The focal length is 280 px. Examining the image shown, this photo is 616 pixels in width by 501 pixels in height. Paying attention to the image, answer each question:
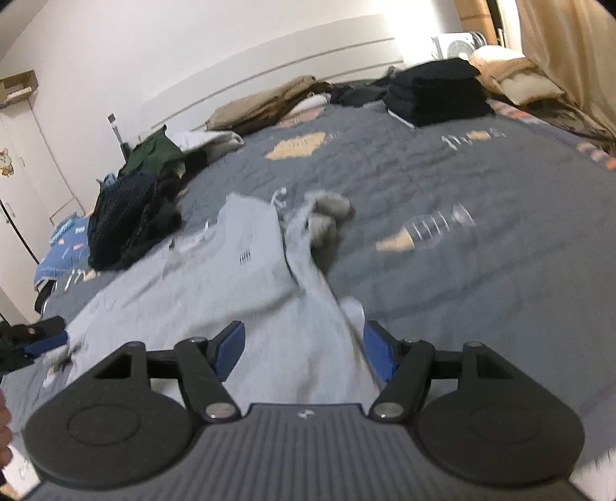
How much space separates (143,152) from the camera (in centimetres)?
103.7

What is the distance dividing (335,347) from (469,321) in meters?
0.127

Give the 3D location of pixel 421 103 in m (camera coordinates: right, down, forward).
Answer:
(0.315, -0.416, 0.648)

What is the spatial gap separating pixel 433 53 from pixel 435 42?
0.931ft

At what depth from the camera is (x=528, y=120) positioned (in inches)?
20.58

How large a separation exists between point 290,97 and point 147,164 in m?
0.808

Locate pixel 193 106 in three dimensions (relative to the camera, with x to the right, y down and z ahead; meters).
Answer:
(-0.728, -0.988, 1.587)

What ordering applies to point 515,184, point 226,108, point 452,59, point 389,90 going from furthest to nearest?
point 226,108 > point 389,90 > point 452,59 > point 515,184

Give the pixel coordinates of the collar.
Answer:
(327, 220)

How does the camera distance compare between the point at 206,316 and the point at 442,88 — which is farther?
the point at 442,88

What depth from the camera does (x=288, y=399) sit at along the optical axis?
0.221m

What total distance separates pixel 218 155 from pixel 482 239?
1.161m

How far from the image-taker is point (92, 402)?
0.153 ft

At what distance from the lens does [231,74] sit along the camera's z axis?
148.4 cm

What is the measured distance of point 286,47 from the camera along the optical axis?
4.582ft

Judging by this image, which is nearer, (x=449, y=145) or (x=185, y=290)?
(x=185, y=290)

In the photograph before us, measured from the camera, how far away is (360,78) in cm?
149.4

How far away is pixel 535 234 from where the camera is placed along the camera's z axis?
261 mm
